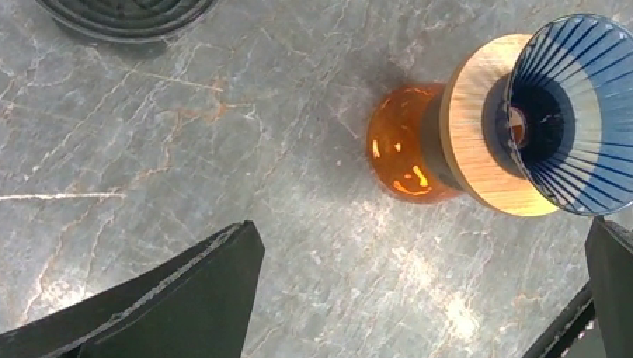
The camera's distance to the surface at column 295, row 197 comes out to 17 in.
Along the camera's viewing axis, the surface at column 420, row 76 is 18 in out.
The surface at column 263, row 215 has a depth from the camera of 17 in.
Comparing the surface at column 98, row 21 with the surface at column 528, row 337, the object at greater depth is the surface at column 528, row 337.
A string stretched from the surface at column 528, row 337 to the surface at column 295, row 197 would measure 9 in.
In this image, the depth of the surface at column 97, row 66 is roughly 16 in.
